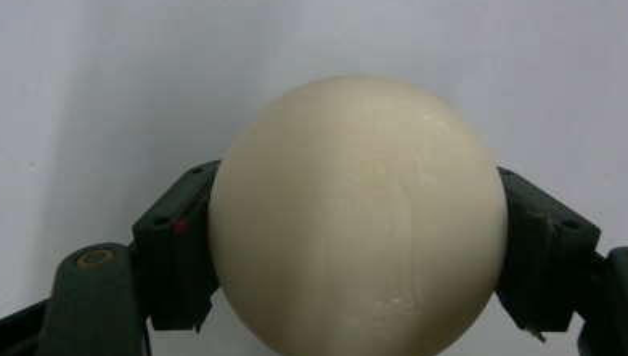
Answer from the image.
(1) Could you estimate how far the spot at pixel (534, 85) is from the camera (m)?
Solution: 0.127
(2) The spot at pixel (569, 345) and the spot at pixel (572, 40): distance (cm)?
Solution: 11.8
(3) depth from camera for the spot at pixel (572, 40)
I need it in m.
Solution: 0.125
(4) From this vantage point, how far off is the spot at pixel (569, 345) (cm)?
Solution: 13.9
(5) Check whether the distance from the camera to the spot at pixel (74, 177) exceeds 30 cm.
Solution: No
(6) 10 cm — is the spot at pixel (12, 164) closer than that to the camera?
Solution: No
